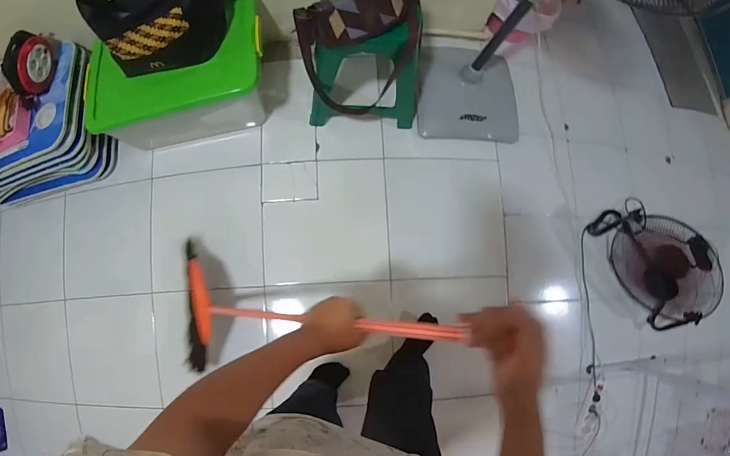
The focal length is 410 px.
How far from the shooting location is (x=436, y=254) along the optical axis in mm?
1288

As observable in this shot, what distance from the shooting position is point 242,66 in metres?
1.006

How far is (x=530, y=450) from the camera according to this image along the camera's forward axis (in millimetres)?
346

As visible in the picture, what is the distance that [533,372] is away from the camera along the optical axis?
14.33 inches

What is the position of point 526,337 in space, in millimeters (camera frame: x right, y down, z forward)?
(158, 101, 369)

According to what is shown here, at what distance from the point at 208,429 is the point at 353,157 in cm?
108.3

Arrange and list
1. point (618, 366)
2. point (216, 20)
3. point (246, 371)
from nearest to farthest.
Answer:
1. point (246, 371)
2. point (216, 20)
3. point (618, 366)

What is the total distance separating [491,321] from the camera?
0.389 m

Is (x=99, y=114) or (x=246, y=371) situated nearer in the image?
(x=246, y=371)

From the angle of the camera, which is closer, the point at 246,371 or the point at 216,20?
the point at 246,371

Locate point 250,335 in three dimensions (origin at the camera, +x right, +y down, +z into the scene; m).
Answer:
(-0.358, 0.326, 1.214)

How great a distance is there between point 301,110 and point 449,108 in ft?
1.587

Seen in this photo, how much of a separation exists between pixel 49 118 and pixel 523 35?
5.284ft

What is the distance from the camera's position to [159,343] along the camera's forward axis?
1.180 meters

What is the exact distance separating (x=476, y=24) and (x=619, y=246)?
36.01 inches

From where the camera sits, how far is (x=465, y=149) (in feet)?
4.394

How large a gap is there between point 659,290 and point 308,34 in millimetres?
1301

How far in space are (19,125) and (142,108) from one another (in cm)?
40.9

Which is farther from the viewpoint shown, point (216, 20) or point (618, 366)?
point (618, 366)

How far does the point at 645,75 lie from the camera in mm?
1472

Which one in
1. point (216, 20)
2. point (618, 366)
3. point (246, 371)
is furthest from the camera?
point (618, 366)

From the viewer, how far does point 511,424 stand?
36.0 centimetres

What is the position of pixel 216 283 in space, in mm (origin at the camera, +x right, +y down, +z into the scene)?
(-476, 165, 1248)
